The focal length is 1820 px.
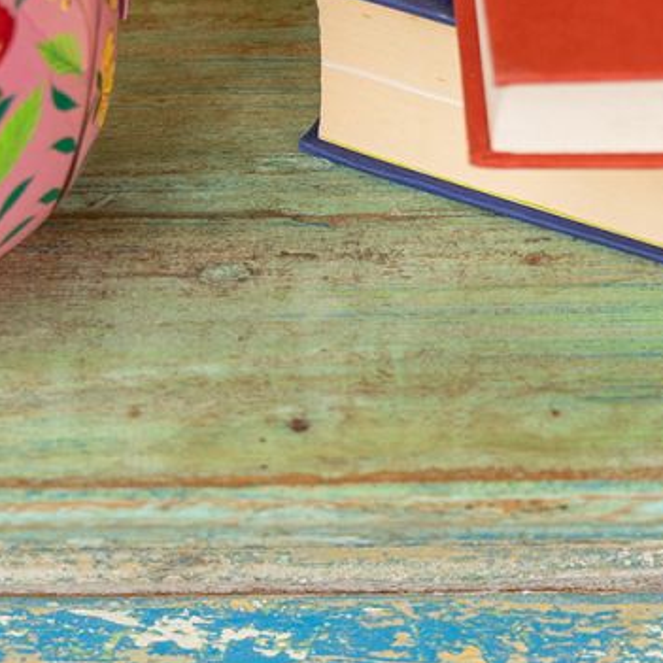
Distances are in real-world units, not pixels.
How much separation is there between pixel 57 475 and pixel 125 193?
0.12 metres

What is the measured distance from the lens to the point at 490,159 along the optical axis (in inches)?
18.9

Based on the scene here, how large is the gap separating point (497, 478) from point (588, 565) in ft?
0.26

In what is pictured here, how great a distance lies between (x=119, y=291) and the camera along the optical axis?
549mm

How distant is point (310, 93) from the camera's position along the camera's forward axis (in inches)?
24.4

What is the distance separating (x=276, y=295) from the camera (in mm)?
549

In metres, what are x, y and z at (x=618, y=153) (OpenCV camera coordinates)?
(0.08, -0.05, 0.48)

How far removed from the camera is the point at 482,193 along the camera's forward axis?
0.57 meters

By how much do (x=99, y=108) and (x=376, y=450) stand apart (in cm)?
12

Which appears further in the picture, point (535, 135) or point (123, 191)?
point (123, 191)

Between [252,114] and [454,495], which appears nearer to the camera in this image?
[454,495]

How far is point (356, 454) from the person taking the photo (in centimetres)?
50

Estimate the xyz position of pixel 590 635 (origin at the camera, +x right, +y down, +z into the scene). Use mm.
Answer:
(82, 96, 572)

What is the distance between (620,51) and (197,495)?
0.16 meters

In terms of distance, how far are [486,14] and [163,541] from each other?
17 centimetres

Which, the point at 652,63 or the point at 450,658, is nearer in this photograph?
the point at 652,63

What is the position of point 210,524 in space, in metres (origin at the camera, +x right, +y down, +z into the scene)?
(-0.03, 0.05, 0.49)

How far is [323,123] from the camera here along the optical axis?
588 millimetres

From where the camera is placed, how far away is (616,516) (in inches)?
19.2

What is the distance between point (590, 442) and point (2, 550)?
7.0 inches

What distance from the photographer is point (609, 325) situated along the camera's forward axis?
0.53m
